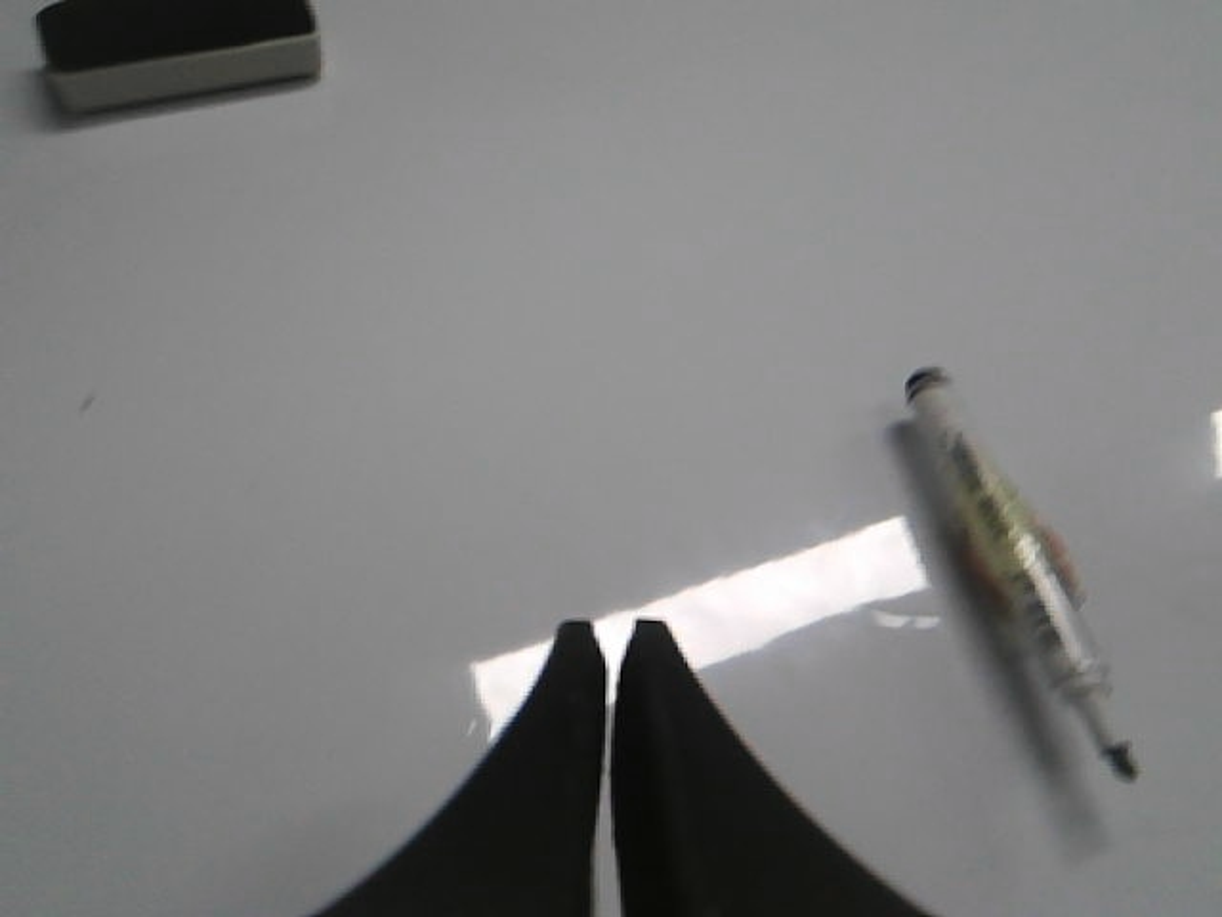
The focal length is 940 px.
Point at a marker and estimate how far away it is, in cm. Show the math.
Position in the image: (1016, 554)
Endpoints: (996, 595), (1062, 550)
Apparent size = √((1062 - 996)² + (595 - 550)²) = 80 px
True size ≈ 2.3 cm
Distance from the camera = focal length × true size / apparent size = 940 × 2.3 / 80 = 27.0 cm
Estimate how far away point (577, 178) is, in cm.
35.7
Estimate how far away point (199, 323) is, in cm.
29.7
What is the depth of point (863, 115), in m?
0.407
